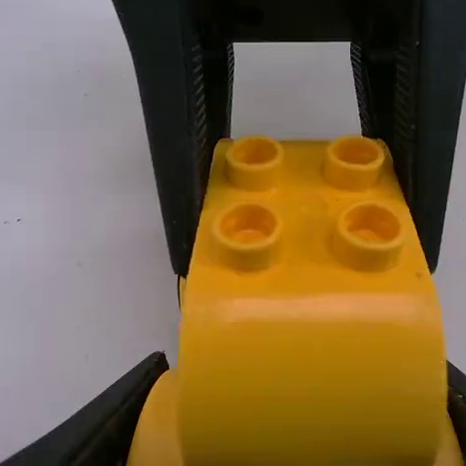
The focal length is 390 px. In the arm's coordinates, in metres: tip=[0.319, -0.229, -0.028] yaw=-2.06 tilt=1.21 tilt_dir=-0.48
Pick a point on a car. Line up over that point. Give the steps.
Car: pixel (305, 376)
Spot straight below the gripper: (292, 371)
Offset right in the picture ≈ 0.003 m
Offset up in the picture ≈ -0.020 m
Picture right, in the arm's axes = (cos(yaw), sin(yaw)) = (cos(-2.06), sin(-2.06)) = (-0.470, -0.883)
Picture up, in the arm's axes = (-sin(yaw), cos(yaw)) = (0.883, -0.470)
Move = offset right × picture right + offset up × picture up = 0.003 × (-0.470, -0.883) + (-0.020) × (0.883, -0.470) = (-0.019, 0.007) m
New position = tip + move = (0.319, -0.229) + (-0.019, 0.007) = (0.300, -0.222) m
Distance to move = √((-0.019)² + 0.007²) = 0.02025 m
Lined up before moving (within 0.02 m)? 0.02025 ≥ 0.02, so no
